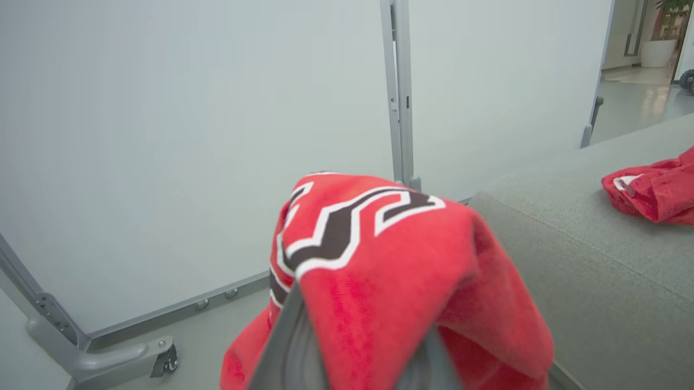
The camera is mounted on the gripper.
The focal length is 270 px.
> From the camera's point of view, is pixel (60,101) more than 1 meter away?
nope
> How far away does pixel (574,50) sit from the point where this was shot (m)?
0.970 meters
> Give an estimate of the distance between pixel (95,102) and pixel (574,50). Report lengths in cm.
148.6 centimeters
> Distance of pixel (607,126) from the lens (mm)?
1996 millimeters
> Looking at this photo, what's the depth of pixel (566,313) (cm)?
39.0 centimeters
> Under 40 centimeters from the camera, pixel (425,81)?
nope
